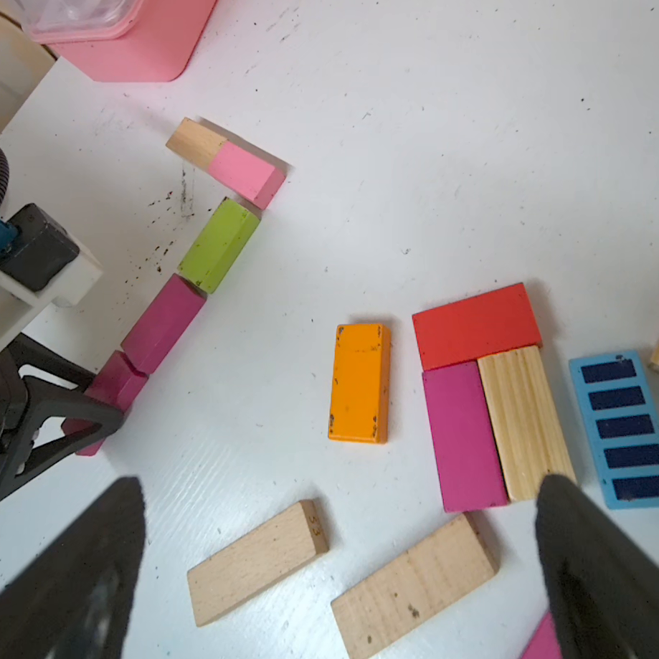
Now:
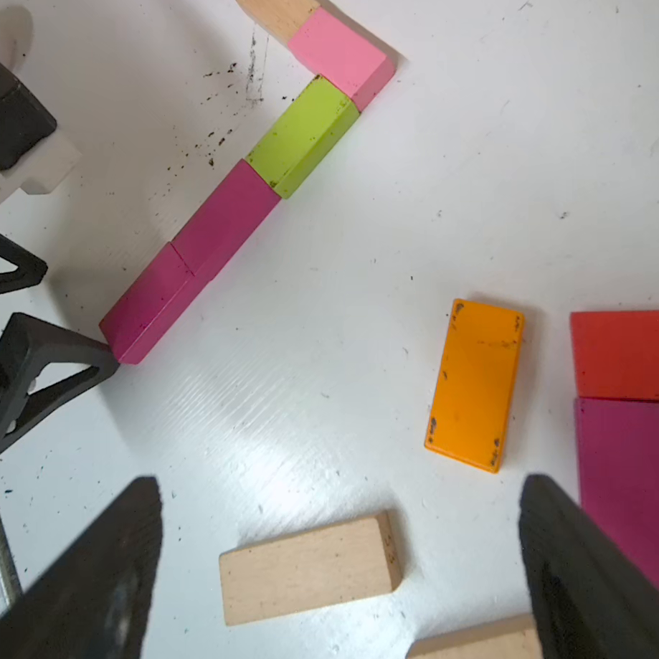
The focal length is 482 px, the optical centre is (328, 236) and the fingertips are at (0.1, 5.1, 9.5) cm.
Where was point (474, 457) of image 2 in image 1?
[362, 434]
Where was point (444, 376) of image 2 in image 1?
[336, 382]
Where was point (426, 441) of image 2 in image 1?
[329, 433]
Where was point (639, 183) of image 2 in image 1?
[450, 218]
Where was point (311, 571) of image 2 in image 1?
[257, 559]
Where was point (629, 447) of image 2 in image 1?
[458, 397]
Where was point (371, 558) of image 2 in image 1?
[298, 533]
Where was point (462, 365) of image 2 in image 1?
[347, 370]
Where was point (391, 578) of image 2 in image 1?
[315, 545]
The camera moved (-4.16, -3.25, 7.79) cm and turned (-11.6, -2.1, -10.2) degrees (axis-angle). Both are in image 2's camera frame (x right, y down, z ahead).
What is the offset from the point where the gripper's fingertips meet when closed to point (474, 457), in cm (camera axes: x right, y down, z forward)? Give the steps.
Match in image 1: (362, 434)
Lens distortion: small
With the camera's turn undone = (362, 434) rotated by (11.6, 2.1, 10.2) degrees = (352, 332)
Disparity in y = 332 − 457 = -125 px
Pixels from centre = 332 − 236 = 96 px
Depth = (focal length × move down − pixels from centre × move ahead) ÷ disparity = (482 × (-3.25) − 96 × 7.79) ÷ (-125) = (-1566.5 − 747.84) ÷ (-125) = -2314.34 ÷ (-125) = 18.5 cm
Right of the camera ≈ 5.6 cm
Down from the camera ≈ 8.0 cm
Offset = (right, down, depth) − fingertips = (5.6, 8.0, 18.5) − (0.1, 5.1, 9.5) = (5.5, 2.9, 9.0) cm
Would closing now pinch that exact spot? no
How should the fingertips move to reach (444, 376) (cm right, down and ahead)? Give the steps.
Match in image 1: (336, 382)
Lens distortion: small
With the camera's turn undone = (336, 382) rotated by (11.6, 2.1, 10.2) degrees = (336, 282)
Disparity in x = 336 − 444 = -108 px
Pixels from centre = 336 − 328 = 8 px
Depth = (focal length × move right − pixels from centre × move ahead) ÷ disparity = (482 × (-4.16) − 8 × 7.79) ÷ (-108) = (-2005.12 − 62.32) ÷ (-108) = -2067.44 ÷ (-108) = 19.1 cm
Right of the camera ≈ 4.6 cm
Down from the camera ≈ 5.2 cm
Offset = (right, down, depth) − fingertips = (4.6, 5.2, 19.1) − (0.1, 5.1, 9.5) = (4.5, 0.1, 9.6) cm
Would closing now pinch that exact spot? no
